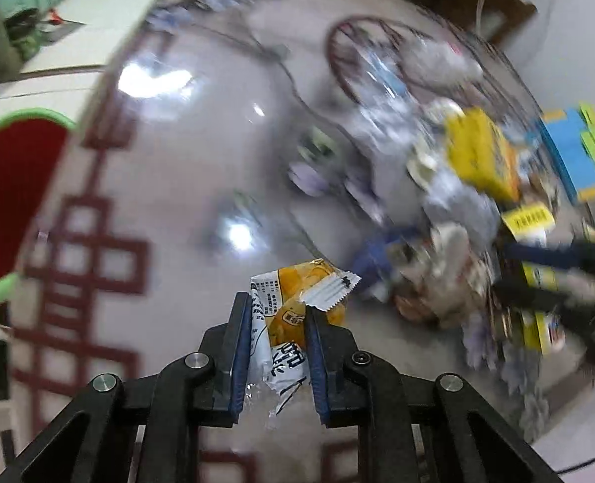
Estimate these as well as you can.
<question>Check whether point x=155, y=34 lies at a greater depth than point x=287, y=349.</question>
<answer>yes</answer>
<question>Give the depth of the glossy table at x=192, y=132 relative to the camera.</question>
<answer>about 220 mm</answer>
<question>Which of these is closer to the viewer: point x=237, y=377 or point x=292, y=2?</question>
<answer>point x=237, y=377</answer>
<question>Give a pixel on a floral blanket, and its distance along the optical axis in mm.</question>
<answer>The camera can't see the floral blanket from here.</answer>
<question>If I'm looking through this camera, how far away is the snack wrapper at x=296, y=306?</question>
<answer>about 113 mm</answer>
